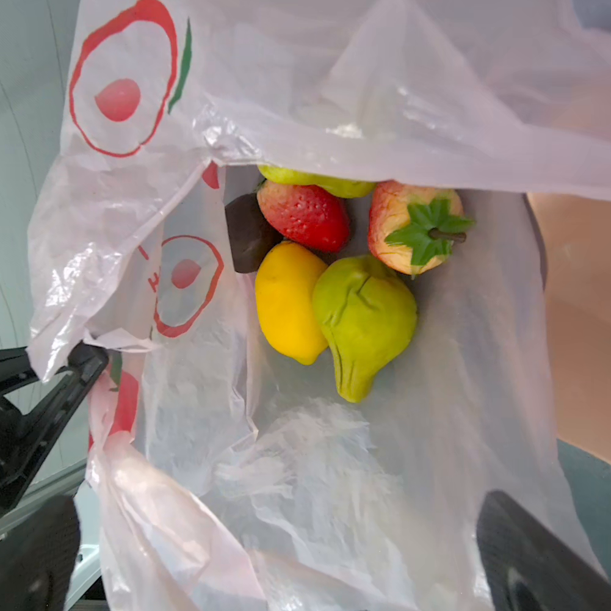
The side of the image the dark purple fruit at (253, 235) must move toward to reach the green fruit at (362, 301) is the right.
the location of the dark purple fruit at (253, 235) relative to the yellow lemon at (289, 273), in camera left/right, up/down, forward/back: 1 in left, 1 in up and 1 in forward
